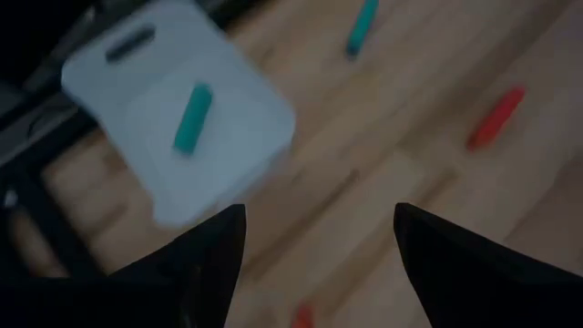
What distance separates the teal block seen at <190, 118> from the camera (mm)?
253
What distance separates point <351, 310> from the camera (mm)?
279
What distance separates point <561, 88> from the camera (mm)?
330
